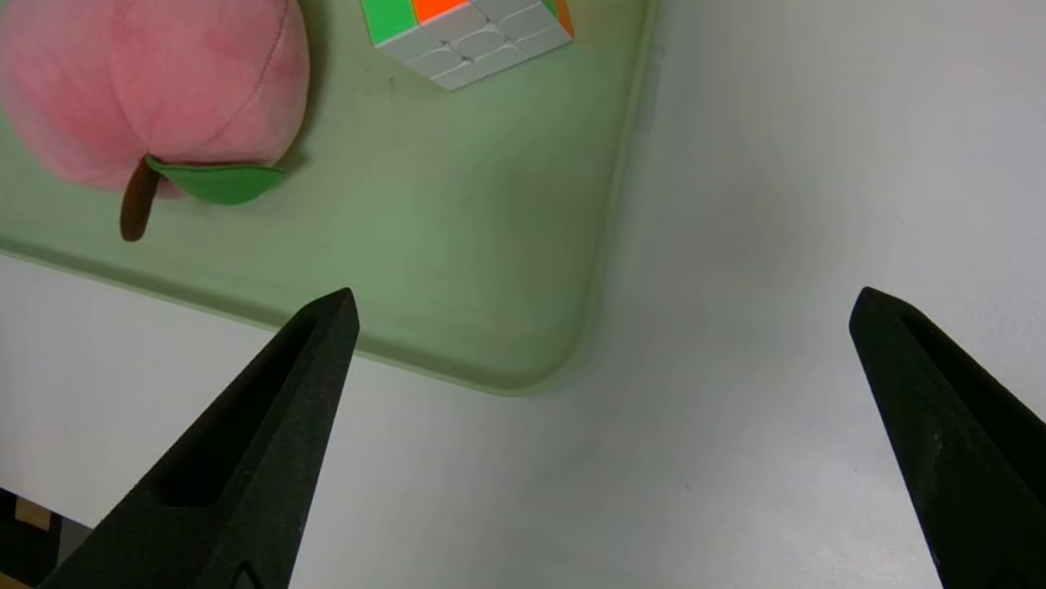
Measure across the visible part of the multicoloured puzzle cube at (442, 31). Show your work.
Real size: about 7.3 cm
Opposite edges: (368, 31), (573, 31)
Size in the image = 573 - 368 = 205 px
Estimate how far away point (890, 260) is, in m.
0.218
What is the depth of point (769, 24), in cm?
22.5
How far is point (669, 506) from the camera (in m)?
0.248
